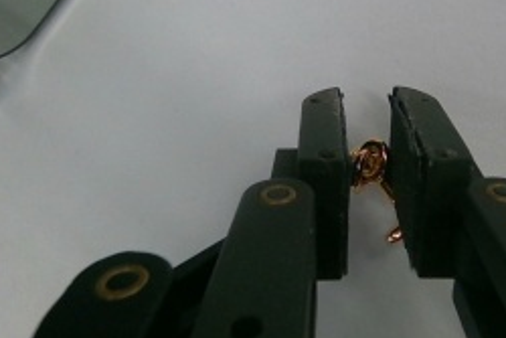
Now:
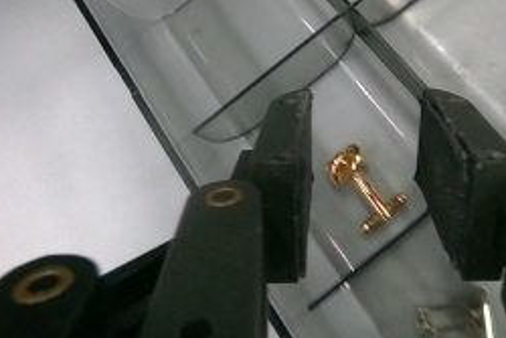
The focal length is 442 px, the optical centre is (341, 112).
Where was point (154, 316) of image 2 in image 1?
on the gripper
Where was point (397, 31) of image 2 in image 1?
out of view
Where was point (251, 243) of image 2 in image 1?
on the gripper
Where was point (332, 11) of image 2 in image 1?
out of view
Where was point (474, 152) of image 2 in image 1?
on the gripper
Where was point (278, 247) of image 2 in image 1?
on the gripper
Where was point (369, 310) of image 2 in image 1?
out of view
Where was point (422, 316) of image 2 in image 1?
out of view
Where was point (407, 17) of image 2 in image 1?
out of view
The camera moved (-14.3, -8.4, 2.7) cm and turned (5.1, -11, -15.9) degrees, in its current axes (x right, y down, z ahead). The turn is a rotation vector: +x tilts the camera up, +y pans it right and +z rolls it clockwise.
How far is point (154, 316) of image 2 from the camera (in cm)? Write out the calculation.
Match in image 1: it moves with the camera, so can't triangulate
Depth by eye: about 4.9 cm
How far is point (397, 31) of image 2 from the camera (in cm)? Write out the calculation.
Match in image 1: out of view, so can't triangulate
Depth by eye: about 14.9 cm
